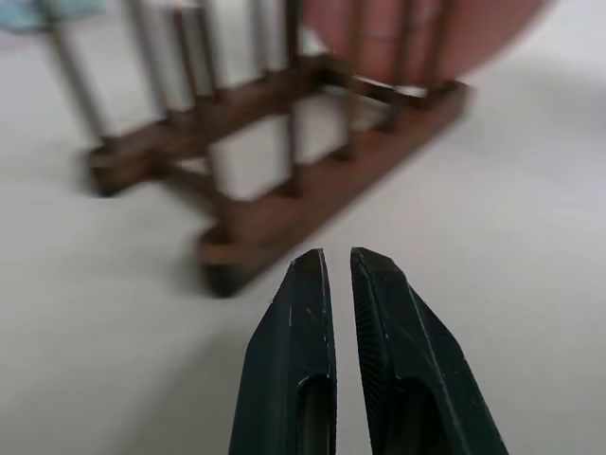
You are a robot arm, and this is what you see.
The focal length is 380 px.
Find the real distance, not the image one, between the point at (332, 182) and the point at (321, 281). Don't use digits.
Ten centimetres

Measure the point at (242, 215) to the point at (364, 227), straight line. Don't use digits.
Six centimetres

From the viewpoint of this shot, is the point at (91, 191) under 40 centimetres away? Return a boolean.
True

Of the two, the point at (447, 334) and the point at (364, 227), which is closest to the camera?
The point at (447, 334)

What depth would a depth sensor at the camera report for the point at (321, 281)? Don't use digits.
Eight centimetres

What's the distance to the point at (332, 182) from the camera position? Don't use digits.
Seventeen centimetres

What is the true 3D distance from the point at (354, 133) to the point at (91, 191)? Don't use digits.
Fourteen centimetres

